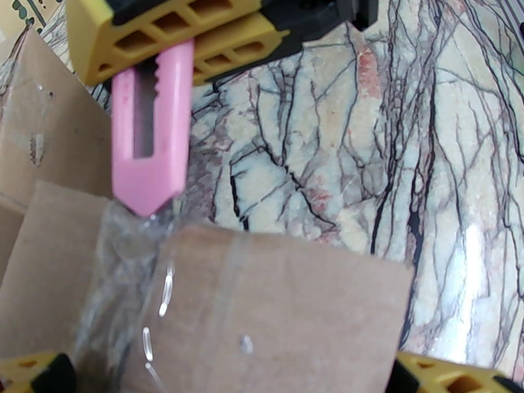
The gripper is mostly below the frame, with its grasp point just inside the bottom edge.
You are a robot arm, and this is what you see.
**whats the distance to the express box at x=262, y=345 from the gripper fingers
I need it in millimeters.**
approx 22 millimetres

**The pink knife is to the right of the end effector, true?**
no

**What forward distance along the tool axis separates the fingertips from the pink knife (millimeters)?**
Looks like 37 millimetres.

**Is the pink knife higher or lower than the gripper's aim point in the wrist camera, and by what distance (millimeters)?**
About 49 millimetres up.

